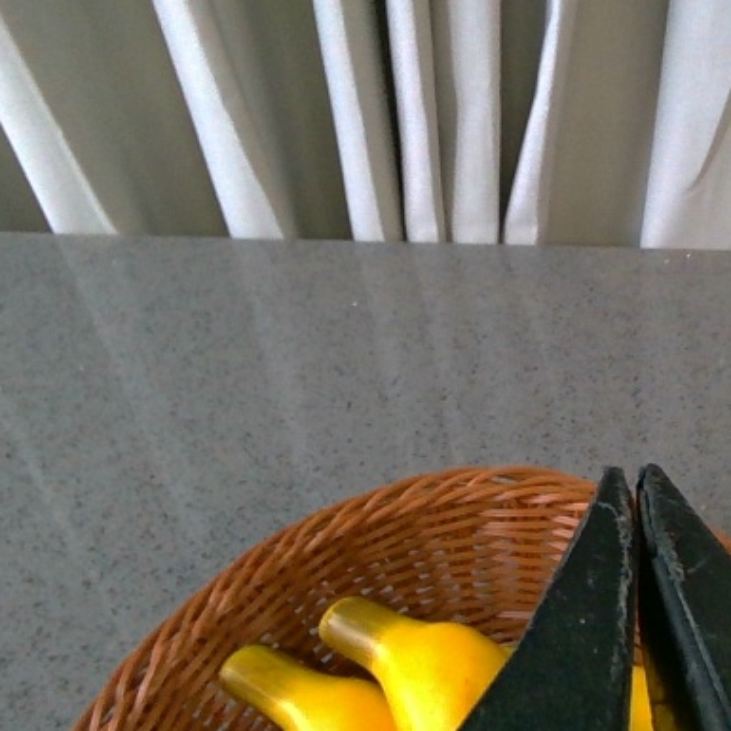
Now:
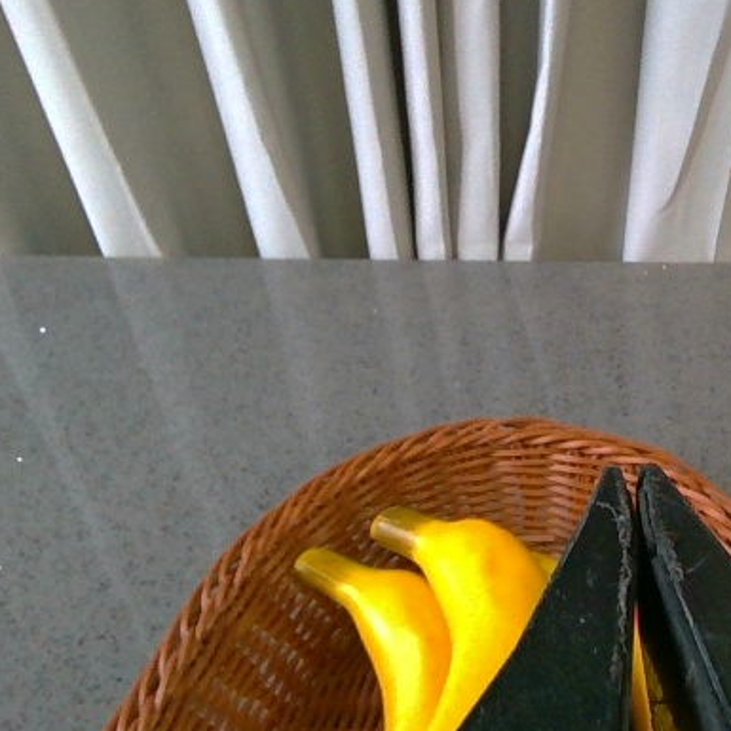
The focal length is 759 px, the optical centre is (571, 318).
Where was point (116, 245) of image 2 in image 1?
[65, 220]
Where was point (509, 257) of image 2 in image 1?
[511, 240]
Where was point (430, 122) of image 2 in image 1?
[418, 84]
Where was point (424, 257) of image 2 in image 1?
[414, 239]
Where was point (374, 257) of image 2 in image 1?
[358, 238]
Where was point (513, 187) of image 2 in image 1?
[515, 164]
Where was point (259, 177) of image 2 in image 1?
[223, 146]
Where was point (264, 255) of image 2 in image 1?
[234, 233]
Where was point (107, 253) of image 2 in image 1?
[56, 229]
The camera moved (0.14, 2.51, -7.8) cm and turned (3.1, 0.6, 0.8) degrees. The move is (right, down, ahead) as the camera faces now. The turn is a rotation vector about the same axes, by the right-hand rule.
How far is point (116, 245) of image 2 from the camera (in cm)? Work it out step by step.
In image 1: (65, 220)
Lens distortion: small
Without the rotation = (65, 220) rotated by (-3.1, -0.6, -0.8) degrees = (55, 268)
Parallax in x = 55 − 116 = -61 px
Pixels from centre = 55 − 571 = -516 px
Depth = (focal length × move right − pixels from centre × move ahead) ÷ parallax = (759 × 0.14 − (-516) × (-7.8)) ÷ (-61) = (106.26 − 4024.8) ÷ (-61) = -3918.54 ÷ (-61) = 64.2 cm
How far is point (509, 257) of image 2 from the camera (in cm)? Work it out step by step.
In image 1: (511, 240)
Lens distortion: small
Without the rotation = (511, 240) rotated by (-3.1, -0.6, -0.8) degrees = (502, 282)
Parallax in y = 282 − 257 = 25 px
Pixels from centre = 282 − 318 = -36 px
Depth = (focal length × move down − pixels from centre × move ahead) ÷ parallax = (759 × 2.51 − (-36) × (-7.8)) ÷ 25 = (1905.09 − 280.8) ÷ 25 = 1624.29 ÷ 25 = 65.0 cm
